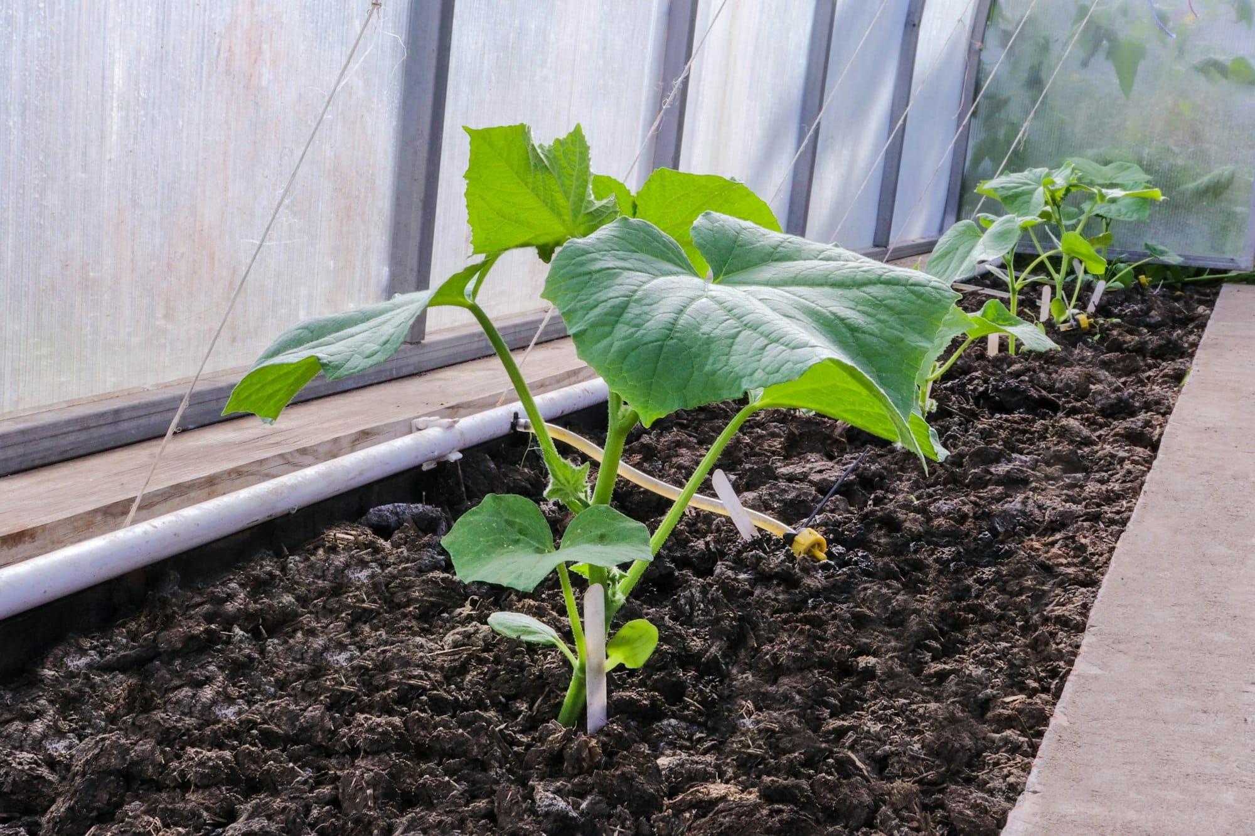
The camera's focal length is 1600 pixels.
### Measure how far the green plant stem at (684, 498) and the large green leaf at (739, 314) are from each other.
8.0 inches

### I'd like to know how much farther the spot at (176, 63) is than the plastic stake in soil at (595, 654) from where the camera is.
13.8 inches

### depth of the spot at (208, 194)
52.8 inches

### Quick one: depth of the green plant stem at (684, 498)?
36.0 inches

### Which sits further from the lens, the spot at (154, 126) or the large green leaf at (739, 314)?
The spot at (154, 126)

